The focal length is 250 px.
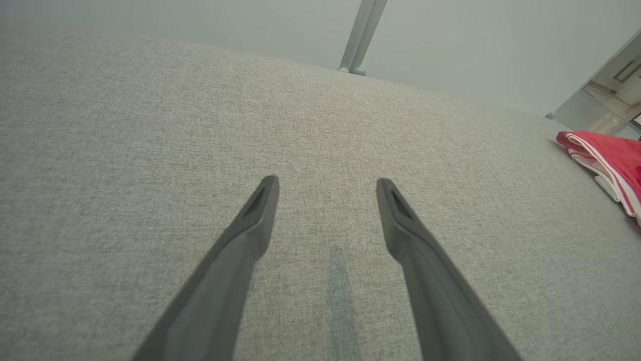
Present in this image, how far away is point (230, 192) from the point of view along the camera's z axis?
136mm

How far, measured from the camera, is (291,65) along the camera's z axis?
0.277 m

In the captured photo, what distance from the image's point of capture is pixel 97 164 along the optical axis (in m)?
0.125

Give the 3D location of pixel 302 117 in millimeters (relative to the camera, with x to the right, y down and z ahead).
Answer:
(-15, -46, 202)

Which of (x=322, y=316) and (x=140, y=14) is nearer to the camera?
(x=322, y=316)

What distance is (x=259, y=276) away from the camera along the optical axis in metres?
0.113

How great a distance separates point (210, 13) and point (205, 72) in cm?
36.5

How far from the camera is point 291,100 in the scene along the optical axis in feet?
0.710

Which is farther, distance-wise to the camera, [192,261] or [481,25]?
[481,25]

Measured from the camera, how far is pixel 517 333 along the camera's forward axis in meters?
0.130

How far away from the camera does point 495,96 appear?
0.816 metres

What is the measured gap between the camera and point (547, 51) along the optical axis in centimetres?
71.5

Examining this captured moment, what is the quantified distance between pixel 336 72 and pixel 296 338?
0.946 feet

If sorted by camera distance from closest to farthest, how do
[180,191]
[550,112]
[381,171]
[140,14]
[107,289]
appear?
[107,289], [180,191], [381,171], [140,14], [550,112]

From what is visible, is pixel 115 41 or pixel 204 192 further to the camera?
pixel 115 41

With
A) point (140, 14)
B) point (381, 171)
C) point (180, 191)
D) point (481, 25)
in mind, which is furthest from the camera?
point (481, 25)

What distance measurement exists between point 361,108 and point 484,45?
2.167 feet

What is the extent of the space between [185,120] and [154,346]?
14.8 cm

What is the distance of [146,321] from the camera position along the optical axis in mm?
91

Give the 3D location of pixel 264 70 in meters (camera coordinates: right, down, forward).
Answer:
(-0.056, -0.103, 0.245)

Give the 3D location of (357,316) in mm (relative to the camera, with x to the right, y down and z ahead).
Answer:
(18, 68, 113)

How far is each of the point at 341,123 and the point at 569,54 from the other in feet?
3.294

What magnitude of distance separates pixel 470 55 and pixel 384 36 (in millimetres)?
285
